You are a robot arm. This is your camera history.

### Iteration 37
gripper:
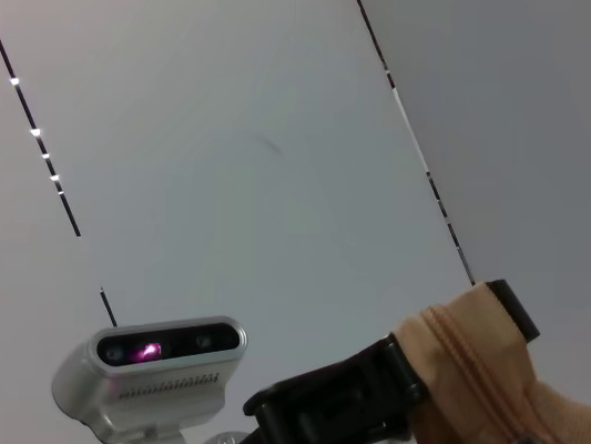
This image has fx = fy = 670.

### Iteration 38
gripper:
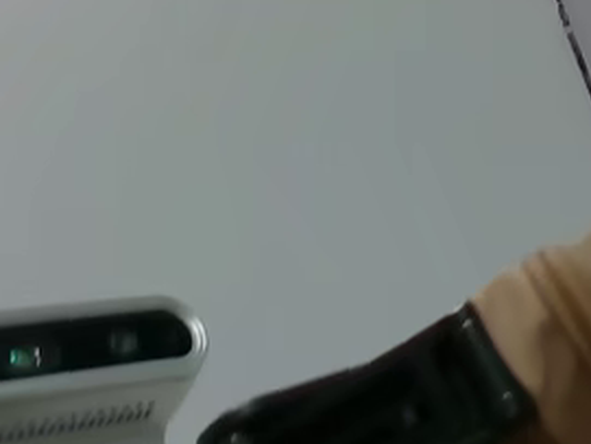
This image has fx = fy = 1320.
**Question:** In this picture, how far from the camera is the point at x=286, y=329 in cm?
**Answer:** ~76.1 centimeters

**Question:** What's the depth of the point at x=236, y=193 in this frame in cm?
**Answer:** ~75.4 centimeters

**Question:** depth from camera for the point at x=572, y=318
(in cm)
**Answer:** ~19.1 centimeters

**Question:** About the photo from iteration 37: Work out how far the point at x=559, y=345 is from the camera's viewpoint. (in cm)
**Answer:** ~69.1 centimeters

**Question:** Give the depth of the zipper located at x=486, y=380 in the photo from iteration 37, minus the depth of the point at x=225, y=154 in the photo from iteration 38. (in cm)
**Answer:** -57.6 centimeters

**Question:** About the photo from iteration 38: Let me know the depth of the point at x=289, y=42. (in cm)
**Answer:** ~75.6 centimeters

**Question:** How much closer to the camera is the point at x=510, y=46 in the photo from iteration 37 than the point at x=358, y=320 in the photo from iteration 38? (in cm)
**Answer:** 15.1 centimeters

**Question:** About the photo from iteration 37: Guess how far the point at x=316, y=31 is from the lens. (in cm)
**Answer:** ~77.0 centimeters

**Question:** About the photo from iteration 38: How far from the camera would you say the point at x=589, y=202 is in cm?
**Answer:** ~78.8 centimeters

